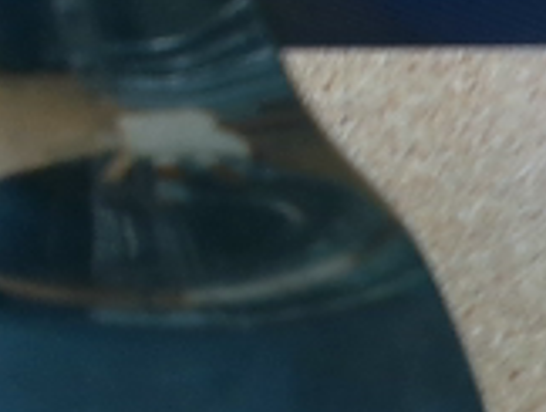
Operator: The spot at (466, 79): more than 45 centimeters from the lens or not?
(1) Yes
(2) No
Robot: (2) No
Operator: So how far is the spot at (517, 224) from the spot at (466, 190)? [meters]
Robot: 0.013 meters
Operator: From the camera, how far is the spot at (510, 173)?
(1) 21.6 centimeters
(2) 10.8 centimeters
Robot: (1) 21.6 centimeters
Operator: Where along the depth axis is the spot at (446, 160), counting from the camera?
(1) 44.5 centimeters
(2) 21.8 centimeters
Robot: (2) 21.8 centimeters
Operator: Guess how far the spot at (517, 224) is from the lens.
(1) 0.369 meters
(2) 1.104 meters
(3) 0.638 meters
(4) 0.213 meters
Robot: (4) 0.213 meters
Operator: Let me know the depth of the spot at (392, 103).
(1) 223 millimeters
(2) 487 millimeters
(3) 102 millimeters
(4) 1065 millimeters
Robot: (1) 223 millimeters
